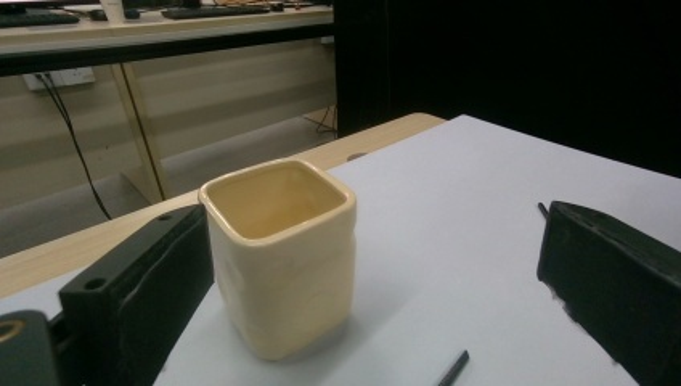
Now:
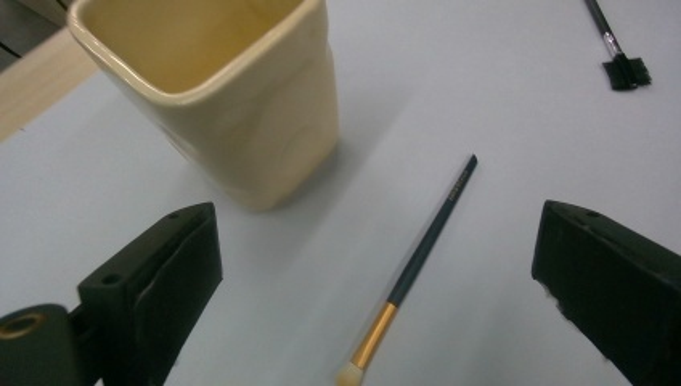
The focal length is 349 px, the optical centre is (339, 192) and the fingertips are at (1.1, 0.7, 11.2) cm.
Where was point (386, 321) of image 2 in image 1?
out of view
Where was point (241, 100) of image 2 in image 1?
[287, 254]
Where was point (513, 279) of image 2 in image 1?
out of view
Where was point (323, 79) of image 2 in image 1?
[345, 257]
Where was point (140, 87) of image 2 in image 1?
[227, 231]
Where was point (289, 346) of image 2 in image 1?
out of view
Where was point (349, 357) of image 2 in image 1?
out of view
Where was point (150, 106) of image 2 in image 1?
[228, 244]
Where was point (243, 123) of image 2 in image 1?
[283, 270]
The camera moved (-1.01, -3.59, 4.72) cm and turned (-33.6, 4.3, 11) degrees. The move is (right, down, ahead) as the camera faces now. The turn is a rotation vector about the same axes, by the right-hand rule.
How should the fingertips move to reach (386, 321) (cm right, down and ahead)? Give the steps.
Same point in image 1: out of view, so can't triangulate
Depth ≈ 18.5 cm
Right of the camera = (x - centre x) · depth / focal length = (386 - 339) · 18.5 / 349 = 2.5 cm
Down from the camera = (y - centre y) · depth / focal length = (321 - 192) · 18.5 / 349 = 6.8 cm
From the fingertips = (right, down, depth) - fingertips = (2.5, 6.8, 18.5) - (1.1, 0.7, 11.2) = (1.4, 6.1, 7.3) cm
Is that point where the fingertips would close? no
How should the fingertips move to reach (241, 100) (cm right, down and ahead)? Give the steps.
Same point in image 1: (287, 254)
Lens distortion: small
With the camera's turn undone = (287, 254) rotated by (33.6, -4.3, -11) degrees = (248, 54)
Shift in y = 54 - 100 = -46 px
Pixels from centre = 54 - 192 = -138 px
Depth = (focal length · move down - pixels from centre · move ahead) / shift = (349 · (-3.59) - (-138) · 4.72) / (-46) = (-1252.91 - (-651.36)) / (-46) = -601.55 / (-46) = 13.1 cm
Right of the camera = (x - centre x) · depth / focal length = (241 - 339) · 13.1 / 349 = -3.7 cm
Down from the camera = (y - centre y) · depth / focal length = (100 - 192) · 13.1 / 349 = -3.5 cm
From the fingertips = (right, down, depth) - fingertips = (-3.7, -3.5, 13.1) - (1.1, 0.7, 11.2) = (-4.8, -4.2, 1.9) cm
Is that point where the fingertips would close? no
